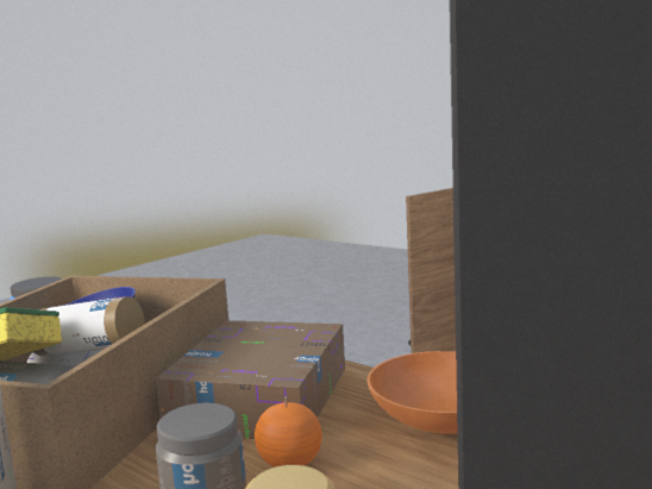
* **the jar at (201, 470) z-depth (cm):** 50
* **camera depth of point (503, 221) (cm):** 34
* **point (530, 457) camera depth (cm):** 37
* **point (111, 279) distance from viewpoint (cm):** 97
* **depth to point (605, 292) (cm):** 36
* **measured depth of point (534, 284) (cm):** 35
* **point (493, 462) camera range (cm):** 37
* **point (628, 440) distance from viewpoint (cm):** 38
